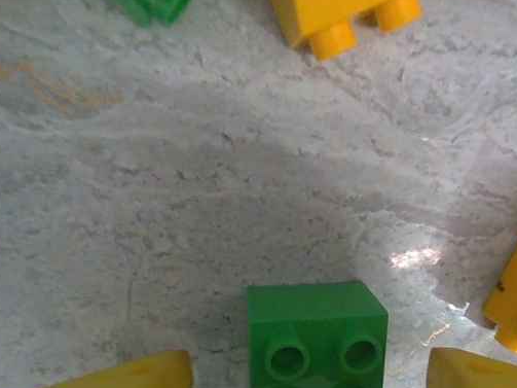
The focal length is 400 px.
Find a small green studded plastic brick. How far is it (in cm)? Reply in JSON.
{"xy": [316, 327], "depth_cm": 8.8}
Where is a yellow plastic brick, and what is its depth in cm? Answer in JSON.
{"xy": [348, 3], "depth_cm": 7.6}
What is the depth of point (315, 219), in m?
0.103
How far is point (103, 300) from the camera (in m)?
0.098
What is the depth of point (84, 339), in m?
0.099
